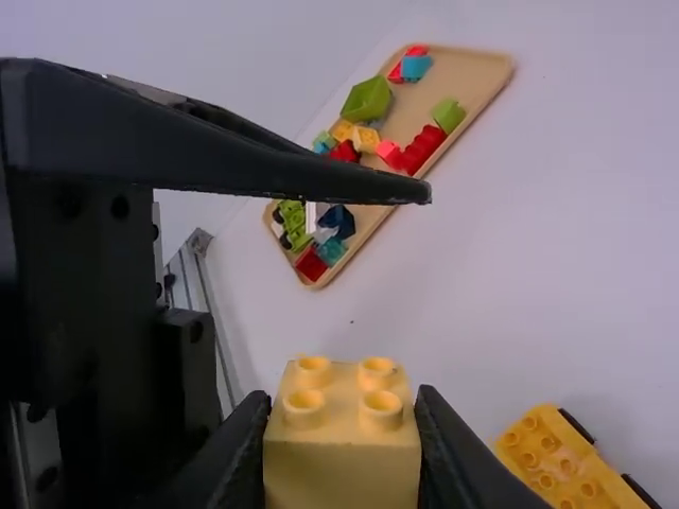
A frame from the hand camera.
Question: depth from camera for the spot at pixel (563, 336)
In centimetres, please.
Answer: The spot at pixel (563, 336) is at a depth of 31.1 centimetres.

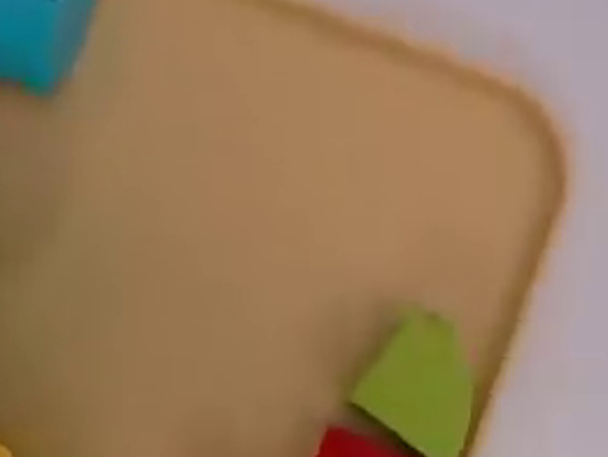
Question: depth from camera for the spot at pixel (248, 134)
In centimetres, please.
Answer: The spot at pixel (248, 134) is at a depth of 29.3 centimetres.

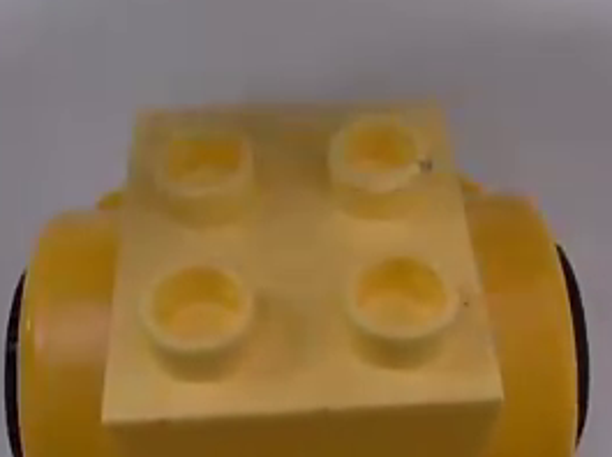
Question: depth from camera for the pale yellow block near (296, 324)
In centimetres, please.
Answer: The pale yellow block near (296, 324) is at a depth of 7.6 centimetres.

